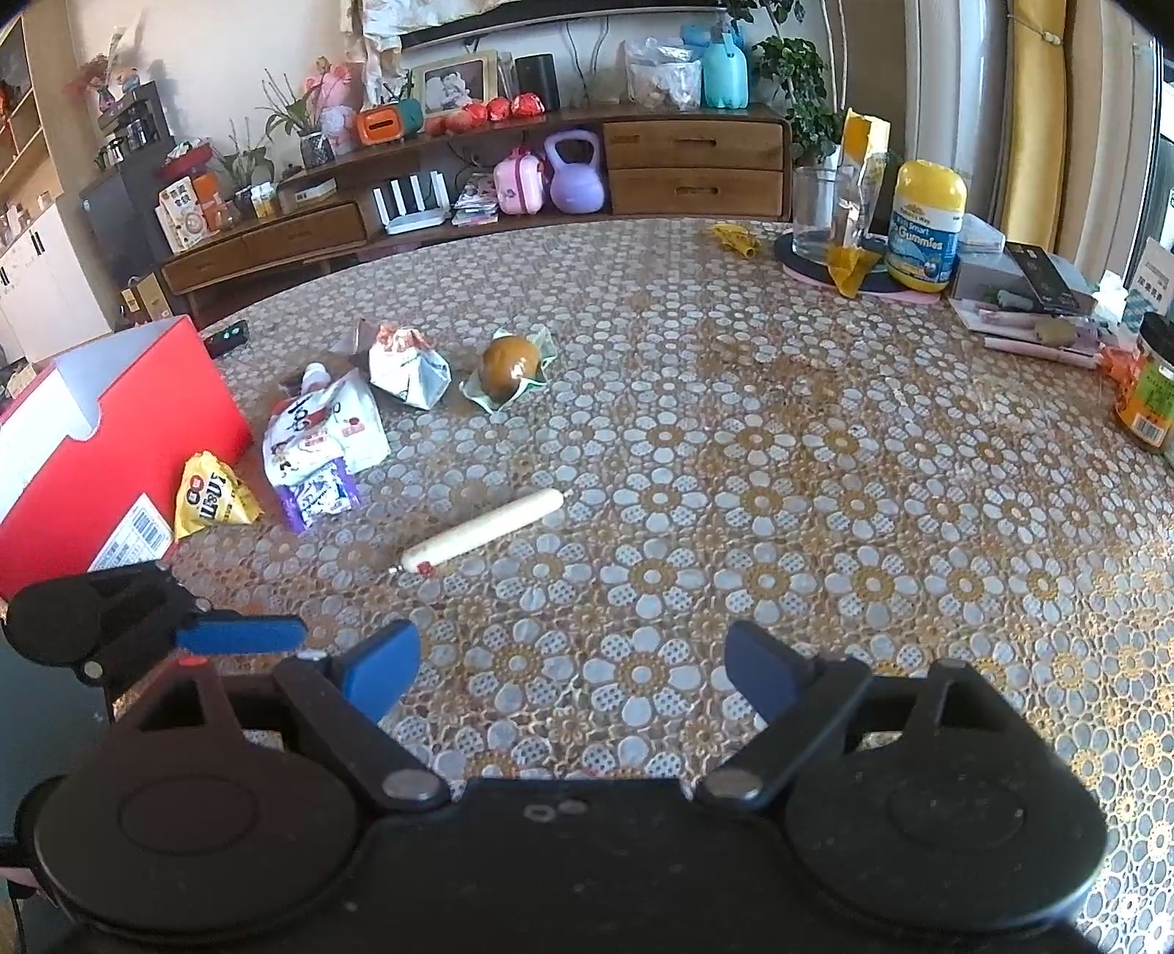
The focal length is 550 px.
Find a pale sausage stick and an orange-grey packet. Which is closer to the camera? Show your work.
Pale sausage stick: at (485, 532), depth ≈ 24.8 cm
Orange-grey packet: at (406, 366), depth ≈ 30.0 cm
Depths: 24.8 < 30.0
Closer: pale sausage stick
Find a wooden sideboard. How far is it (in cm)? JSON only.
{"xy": [688, 166], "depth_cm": 130.0}
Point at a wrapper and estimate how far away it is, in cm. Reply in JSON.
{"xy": [511, 362], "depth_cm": 30.9}
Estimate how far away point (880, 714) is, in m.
0.08
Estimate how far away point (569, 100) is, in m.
1.49
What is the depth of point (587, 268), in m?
0.45
